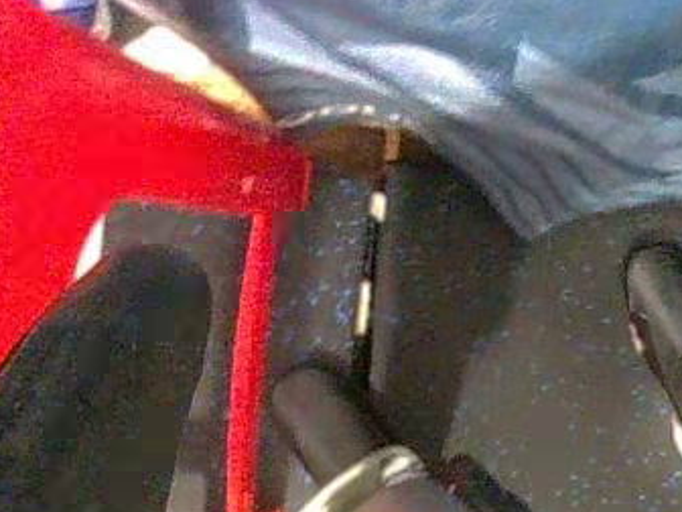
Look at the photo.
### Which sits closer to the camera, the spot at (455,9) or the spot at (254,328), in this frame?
The spot at (455,9)

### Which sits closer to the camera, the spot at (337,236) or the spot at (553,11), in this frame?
The spot at (553,11)

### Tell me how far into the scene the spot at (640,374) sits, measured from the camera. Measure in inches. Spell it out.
Twenty-five inches

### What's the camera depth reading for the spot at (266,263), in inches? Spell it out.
Twenty-four inches

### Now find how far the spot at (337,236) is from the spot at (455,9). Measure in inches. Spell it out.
Sixteen inches

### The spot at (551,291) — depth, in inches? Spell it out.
Twenty-six inches

